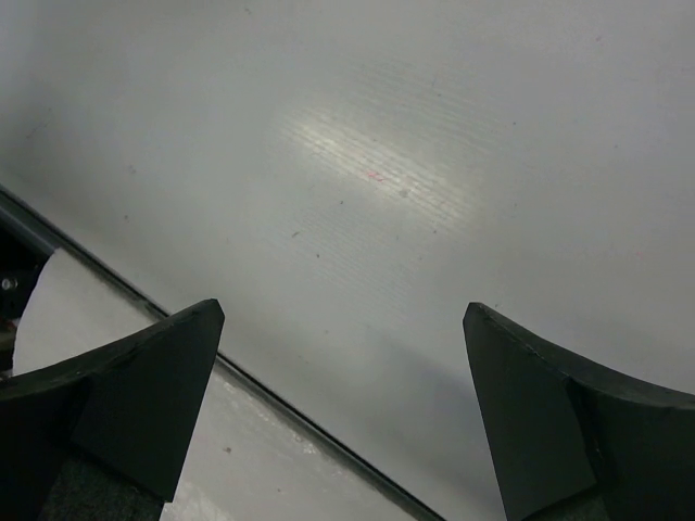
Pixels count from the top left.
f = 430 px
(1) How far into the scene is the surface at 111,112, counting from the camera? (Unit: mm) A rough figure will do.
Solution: 366
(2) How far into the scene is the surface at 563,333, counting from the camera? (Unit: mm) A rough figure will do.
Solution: 252
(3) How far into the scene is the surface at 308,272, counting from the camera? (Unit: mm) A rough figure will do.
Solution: 304
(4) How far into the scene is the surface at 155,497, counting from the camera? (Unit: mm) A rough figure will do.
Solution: 105
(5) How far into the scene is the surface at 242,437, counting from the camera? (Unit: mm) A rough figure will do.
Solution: 312
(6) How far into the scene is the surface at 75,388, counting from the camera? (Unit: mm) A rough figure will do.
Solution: 76
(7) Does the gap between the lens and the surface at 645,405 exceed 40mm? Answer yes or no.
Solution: Yes.
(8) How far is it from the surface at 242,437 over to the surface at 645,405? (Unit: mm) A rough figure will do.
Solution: 301
